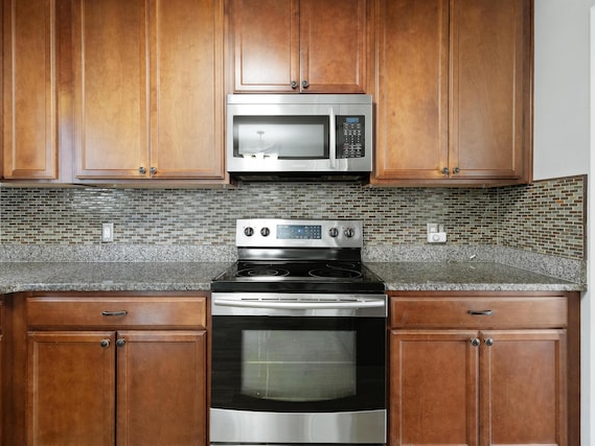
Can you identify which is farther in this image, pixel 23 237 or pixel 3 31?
pixel 23 237

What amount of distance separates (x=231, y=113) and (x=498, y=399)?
1722 millimetres

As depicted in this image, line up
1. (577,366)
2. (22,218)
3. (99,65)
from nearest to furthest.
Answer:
(577,366) < (99,65) < (22,218)

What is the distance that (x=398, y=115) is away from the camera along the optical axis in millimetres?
1868

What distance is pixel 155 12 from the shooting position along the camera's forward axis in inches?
72.7

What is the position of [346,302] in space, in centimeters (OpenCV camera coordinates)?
(20, 33, 158)

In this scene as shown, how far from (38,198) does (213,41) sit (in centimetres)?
135

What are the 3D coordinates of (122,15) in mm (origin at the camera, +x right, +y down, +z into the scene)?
(-842, -1004, 1849)

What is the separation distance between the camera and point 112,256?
7.21 ft

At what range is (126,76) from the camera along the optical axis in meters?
1.86

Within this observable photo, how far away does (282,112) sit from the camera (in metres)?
1.82

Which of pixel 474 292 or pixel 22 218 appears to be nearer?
pixel 474 292

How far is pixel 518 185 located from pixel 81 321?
2198mm

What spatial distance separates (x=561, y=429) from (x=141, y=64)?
2476mm

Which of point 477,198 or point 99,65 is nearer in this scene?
point 99,65

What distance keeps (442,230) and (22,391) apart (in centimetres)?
218

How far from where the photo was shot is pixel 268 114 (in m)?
1.82

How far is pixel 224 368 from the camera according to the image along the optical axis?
63.0 inches

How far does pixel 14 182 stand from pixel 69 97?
1.64 ft

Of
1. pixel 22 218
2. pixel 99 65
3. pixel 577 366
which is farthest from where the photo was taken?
pixel 22 218

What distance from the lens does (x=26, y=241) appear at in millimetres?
2191

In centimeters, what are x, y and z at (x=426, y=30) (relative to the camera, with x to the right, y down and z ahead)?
(63, -94, 186)

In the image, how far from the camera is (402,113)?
1868mm
